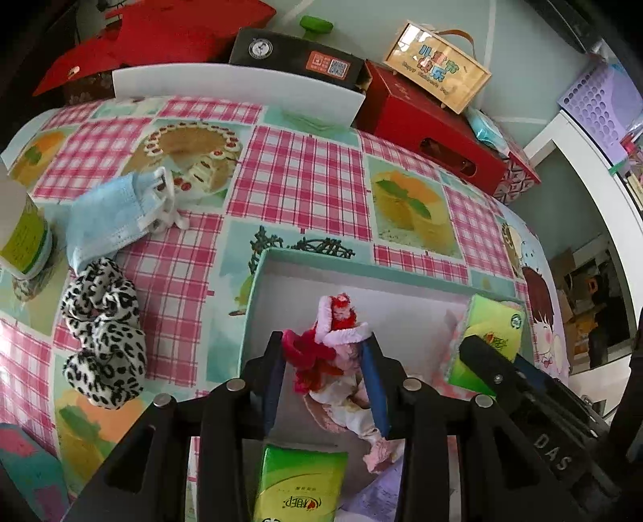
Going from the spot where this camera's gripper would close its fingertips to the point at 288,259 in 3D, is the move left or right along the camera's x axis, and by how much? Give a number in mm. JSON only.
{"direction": "left", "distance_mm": 19}

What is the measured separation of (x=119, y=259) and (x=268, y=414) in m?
0.15

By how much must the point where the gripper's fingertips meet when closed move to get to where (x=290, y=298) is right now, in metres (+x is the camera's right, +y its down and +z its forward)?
(-0.019, -0.020, 0.030)

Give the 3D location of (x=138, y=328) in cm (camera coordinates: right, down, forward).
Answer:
(-10.2, 2.9, 10.9)

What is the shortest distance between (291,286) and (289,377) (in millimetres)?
59

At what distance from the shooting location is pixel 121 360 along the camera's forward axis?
0.297ft

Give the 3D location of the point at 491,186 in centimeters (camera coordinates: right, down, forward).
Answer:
(38.2, -20.0, 42.7)

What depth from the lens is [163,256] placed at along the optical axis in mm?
146

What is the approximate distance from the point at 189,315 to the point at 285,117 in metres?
0.24

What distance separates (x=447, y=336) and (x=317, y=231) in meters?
0.14

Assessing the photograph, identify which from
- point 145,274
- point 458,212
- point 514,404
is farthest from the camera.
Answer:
point 458,212

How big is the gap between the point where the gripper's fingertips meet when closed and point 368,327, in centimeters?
3.4

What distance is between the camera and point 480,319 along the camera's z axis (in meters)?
0.13

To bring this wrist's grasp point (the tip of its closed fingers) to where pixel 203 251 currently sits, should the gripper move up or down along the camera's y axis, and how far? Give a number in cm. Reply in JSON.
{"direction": "up", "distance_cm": 5.2}

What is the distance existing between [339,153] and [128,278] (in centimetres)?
22.8

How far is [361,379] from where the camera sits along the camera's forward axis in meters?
0.12

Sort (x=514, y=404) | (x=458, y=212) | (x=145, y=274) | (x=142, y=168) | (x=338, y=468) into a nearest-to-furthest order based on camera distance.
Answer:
(x=514, y=404) → (x=338, y=468) → (x=145, y=274) → (x=142, y=168) → (x=458, y=212)

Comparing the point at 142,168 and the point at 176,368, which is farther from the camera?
the point at 142,168

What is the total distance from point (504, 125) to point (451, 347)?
0.76 meters

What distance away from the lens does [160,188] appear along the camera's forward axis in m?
0.15

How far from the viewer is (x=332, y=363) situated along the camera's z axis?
11.0cm

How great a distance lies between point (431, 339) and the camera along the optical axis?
185mm

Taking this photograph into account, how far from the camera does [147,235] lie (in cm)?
14.7

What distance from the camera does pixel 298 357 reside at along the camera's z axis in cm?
10.5

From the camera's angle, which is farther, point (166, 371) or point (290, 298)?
point (290, 298)

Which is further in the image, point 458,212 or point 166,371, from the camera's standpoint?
point 458,212

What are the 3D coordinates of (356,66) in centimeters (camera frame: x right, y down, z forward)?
(5.0, -29.4, 24.9)
